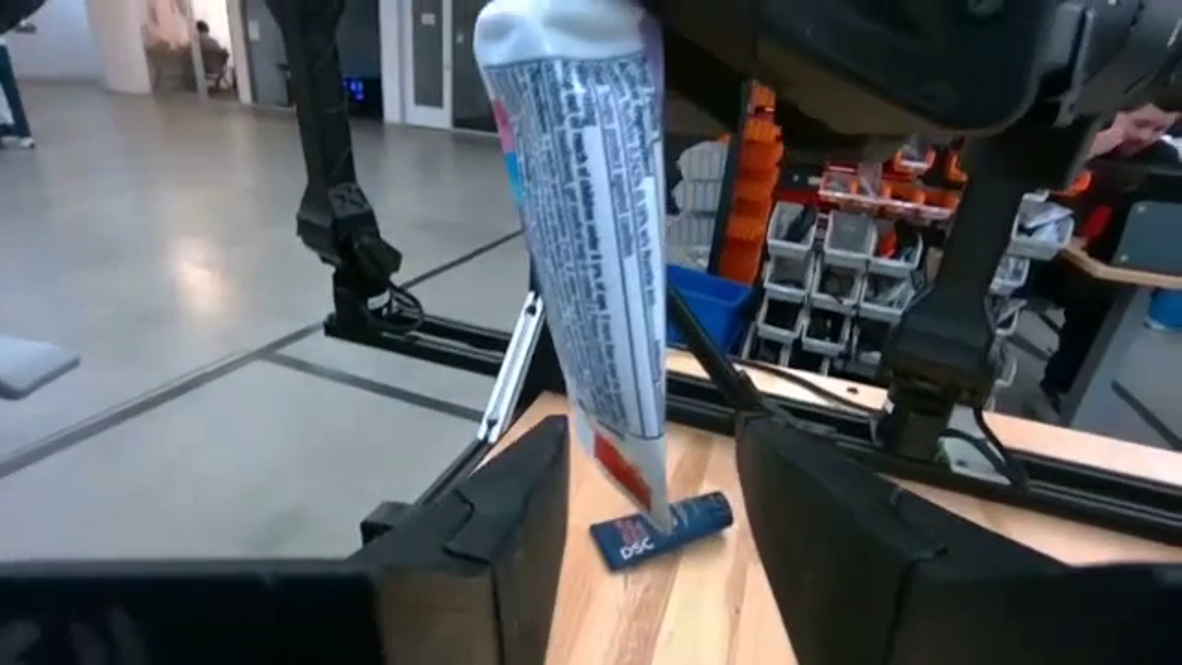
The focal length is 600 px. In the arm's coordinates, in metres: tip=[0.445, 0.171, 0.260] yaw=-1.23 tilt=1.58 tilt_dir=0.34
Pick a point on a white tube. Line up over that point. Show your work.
White tube: at (567, 52)
Where the gripper would land: (650, 437)
Offset right in the picture ≈ -0.019 m
Offset up in the picture ≈ -0.012 m (measured parallel to the ground, though from here the point appears above the landing spot)
Picture right, in the arm's axes = (cos(yaw), sin(yaw)) = (cos(-1.23), sin(-1.23)) = (0.334, -0.942)
Picture up, in the arm's axes = (-sin(yaw), cos(yaw)) = (0.942, 0.334)
Move = offset right * picture right + offset up * picture up = -0.019 * (0.334, -0.942) + (-0.012) * (0.942, 0.334) = (-0.018, 0.014) m
Goal = tip + move = (0.445, 0.171) + (-0.018, 0.014) = (0.427, 0.185) m
Distance to move = sqrt((-0.018)^2 + 0.014^2) = 0.023 m
Lined up before the move (within 0.02 m)? 0.023 >= 0.02, so no
